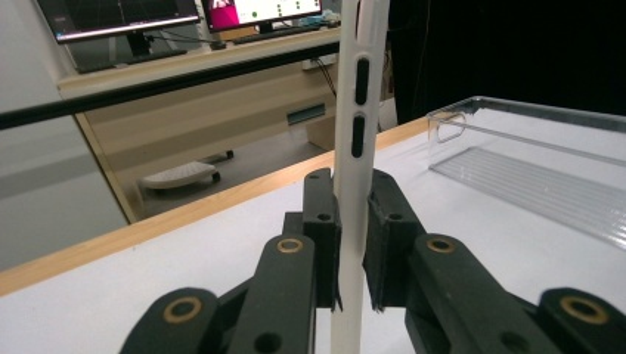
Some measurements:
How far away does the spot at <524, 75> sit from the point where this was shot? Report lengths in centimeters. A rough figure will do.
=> Around 109 cm.
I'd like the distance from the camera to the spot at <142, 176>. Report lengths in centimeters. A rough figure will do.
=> Around 134 cm.
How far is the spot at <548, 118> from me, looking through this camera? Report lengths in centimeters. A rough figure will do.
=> Around 36 cm.
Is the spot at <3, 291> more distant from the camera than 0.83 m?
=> No.
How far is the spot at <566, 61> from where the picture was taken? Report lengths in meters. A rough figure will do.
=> Around 0.96 m.
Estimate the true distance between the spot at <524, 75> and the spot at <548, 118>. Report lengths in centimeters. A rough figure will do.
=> Around 92 cm.
